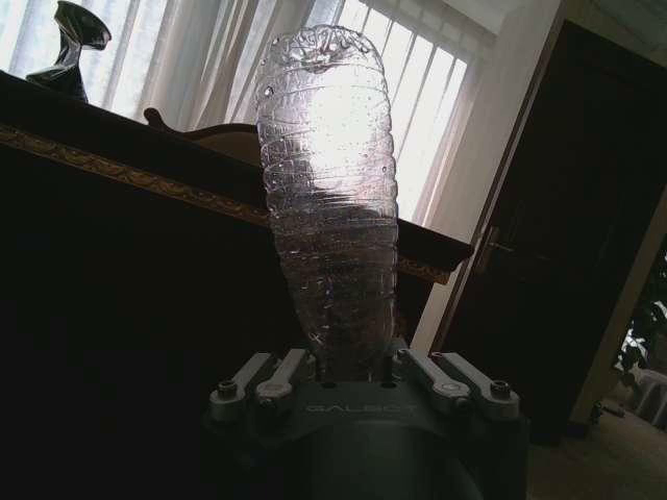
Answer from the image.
Q: Estimate the distance between the camera and the surface at column 645, row 215. I need it in centimetres.
A: 176 cm.
Q: Straight-line distance, the surface at column 449, row 132 to the surface at column 483, row 323 (centimetres)?
A: 110 cm.
Q: Range to the surface at column 437, row 82 (centimetres)?
A: 224 cm.
Q: How far is the surface at column 556, row 372 from me, looking through this camera (centimetres)?
A: 188 cm.
Q: Compare the surface at column 483, row 323 with the surface at column 449, row 132: which one is closer to the camera?
A: The surface at column 483, row 323.
Q: Please give distance of the surface at column 437, row 82 from the surface at column 565, row 143. I need it in centimetres.
A: 85 cm.
Q: Along the viewing direction, how far away is the surface at column 565, row 143 (centimetres)?
A: 166 cm.
Q: How much is the distance from the surface at column 556, row 372 to the surface at column 645, row 215 (centimetres)?
A: 80 cm.
